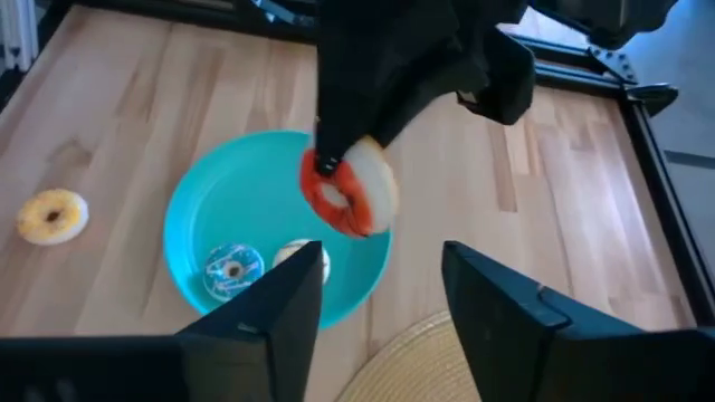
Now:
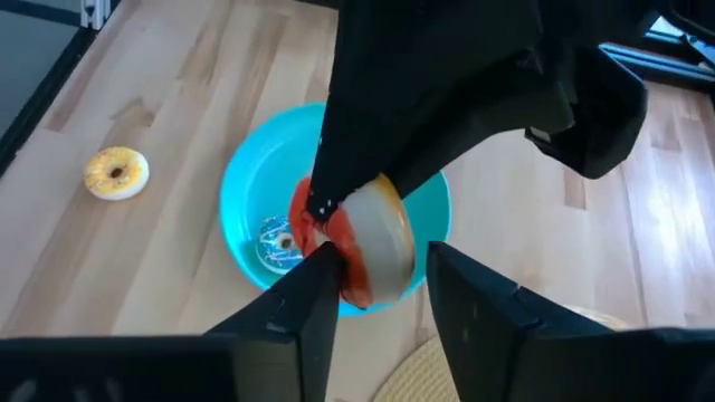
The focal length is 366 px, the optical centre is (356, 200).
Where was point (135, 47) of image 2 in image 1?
[68, 86]
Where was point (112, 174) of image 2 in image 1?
[48, 219]
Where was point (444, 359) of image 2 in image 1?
[395, 367]
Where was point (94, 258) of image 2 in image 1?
[32, 307]
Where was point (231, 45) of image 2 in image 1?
[169, 79]
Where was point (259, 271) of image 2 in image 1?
[207, 302]
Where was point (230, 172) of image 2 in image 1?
[173, 206]
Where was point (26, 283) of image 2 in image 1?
out of view
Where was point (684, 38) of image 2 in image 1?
[589, 51]
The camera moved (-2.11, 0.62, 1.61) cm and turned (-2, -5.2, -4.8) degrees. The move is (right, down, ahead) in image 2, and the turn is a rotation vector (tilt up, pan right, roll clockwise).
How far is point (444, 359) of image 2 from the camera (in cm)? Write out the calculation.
Match in image 1: (395, 367)
Lens distortion: small
With the camera's turn undone = (395, 367) rotated by (2, 5.2, 4.8) degrees = (414, 358)
Parallax in x = 414 - 444 = -30 px
Pixels from centre = 414 - 356 = 58 px
Depth = (focal length * move right - pixels from centre * move ahead) / parallax = (366 * (-2.11) - 58 * 1.61) / (-30) = (-772.26 - 93.38) / (-30) = -865.64 / (-30) = 28.9 cm
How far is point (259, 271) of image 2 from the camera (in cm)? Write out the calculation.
Match in image 1: (207, 302)
Lens distortion: small
With the camera's turn undone = (207, 302) rotated by (2, 5.2, 4.8) degrees = (238, 274)
Parallax in x = 238 - 259 = -21 px
Pixels from centre = 238 - 356 = -118 px
Depth = (focal length * move right - pixels from centre * move ahead) / parallax = (366 * (-2.11) - (-118) * 1.61) / (-21) = (-772.26 - (-189.98)) / (-21) = -582.28 / (-21) = 27.7 cm
